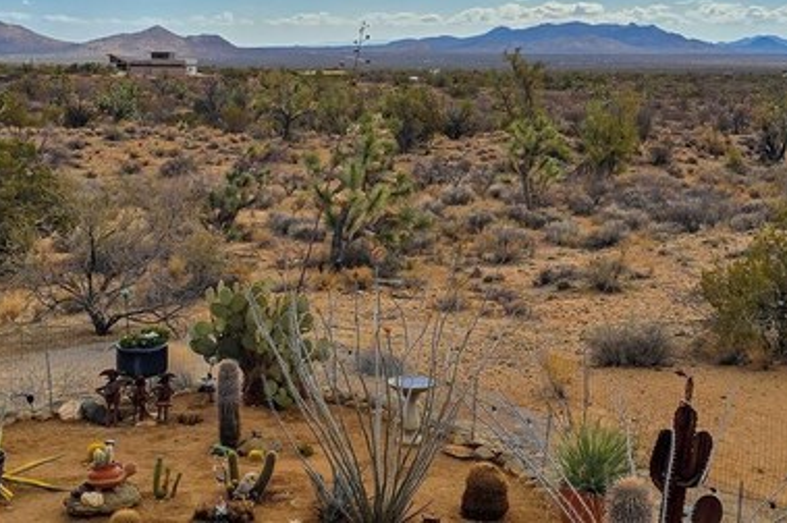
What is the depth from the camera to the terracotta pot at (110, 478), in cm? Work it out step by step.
Opposite edges: (84, 482), (136, 471)
True span across the line of sight ≈ 40.2 cm
Span in pixels = √((136 - 84)² + (482 - 471)²) = 53 px
Focal length ≈ 1090 px
Distance from the camera = focal length · true span / span in pixels = 1090 · 40.2 / 53 = 826.8 cm
